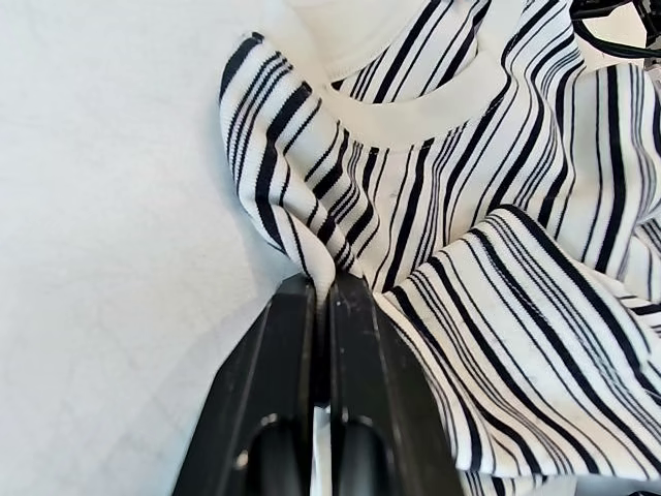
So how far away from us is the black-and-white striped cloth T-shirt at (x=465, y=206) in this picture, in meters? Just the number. 0.133
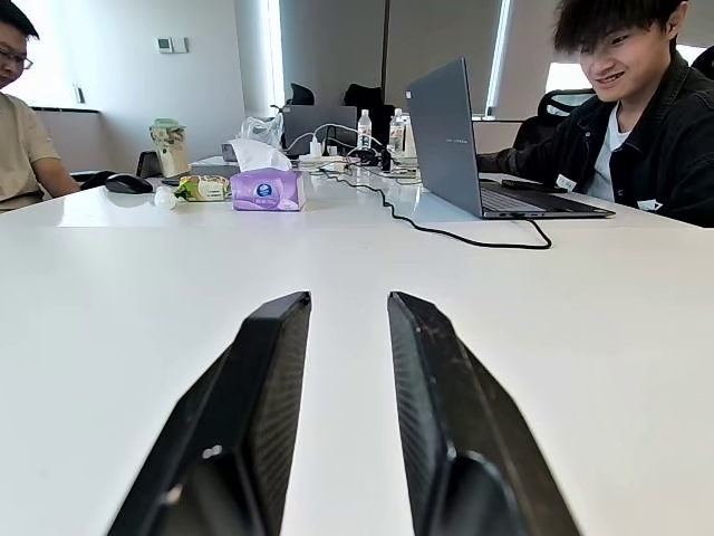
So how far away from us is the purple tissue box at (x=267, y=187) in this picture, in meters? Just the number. 0.603
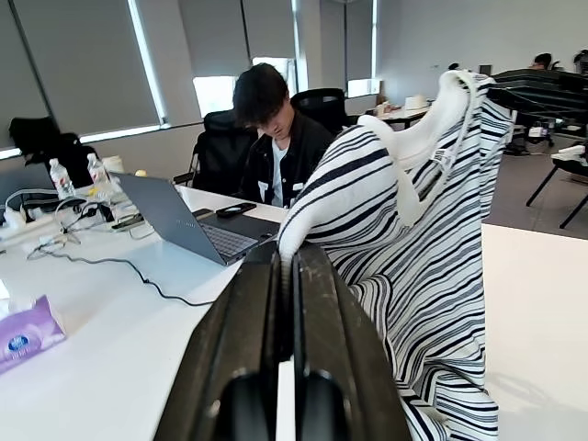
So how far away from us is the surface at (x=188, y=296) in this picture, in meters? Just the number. 0.589
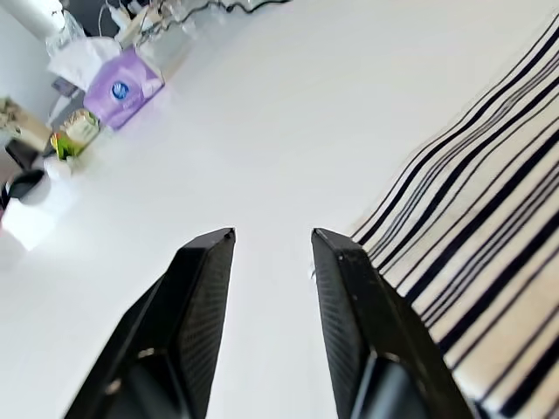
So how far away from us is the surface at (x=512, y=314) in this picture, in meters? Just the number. 0.096
